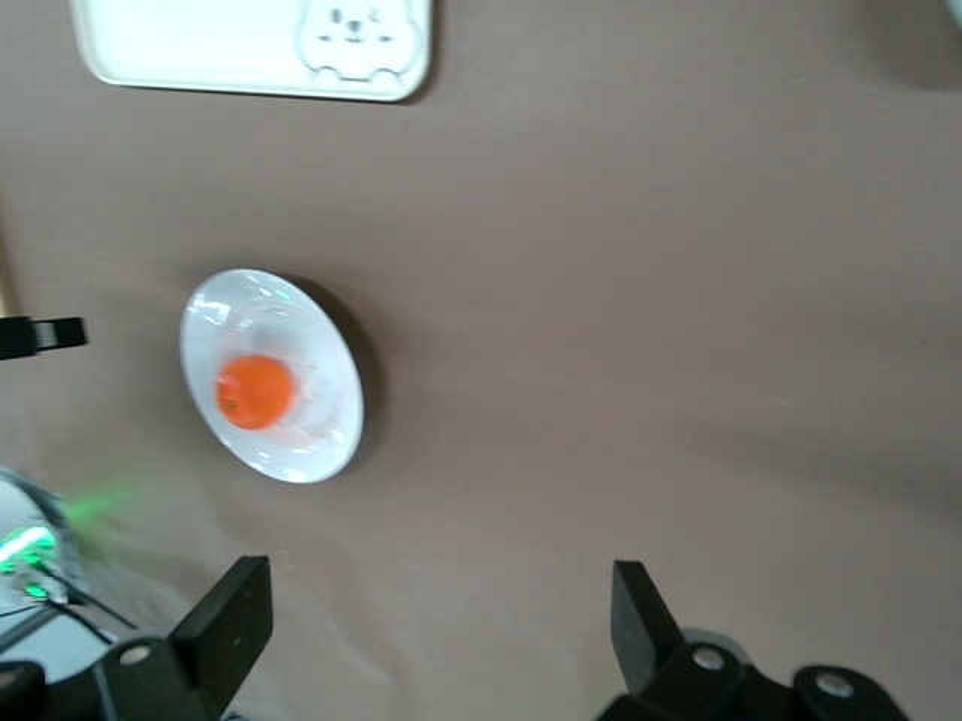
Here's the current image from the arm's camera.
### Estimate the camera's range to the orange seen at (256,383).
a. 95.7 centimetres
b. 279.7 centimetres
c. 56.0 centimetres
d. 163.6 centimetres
c

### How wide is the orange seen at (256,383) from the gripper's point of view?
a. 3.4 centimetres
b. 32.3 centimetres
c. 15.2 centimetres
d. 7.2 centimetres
d

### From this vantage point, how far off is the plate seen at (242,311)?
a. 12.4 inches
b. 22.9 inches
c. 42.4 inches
b

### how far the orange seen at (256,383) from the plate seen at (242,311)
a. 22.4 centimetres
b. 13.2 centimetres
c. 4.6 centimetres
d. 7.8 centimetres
d

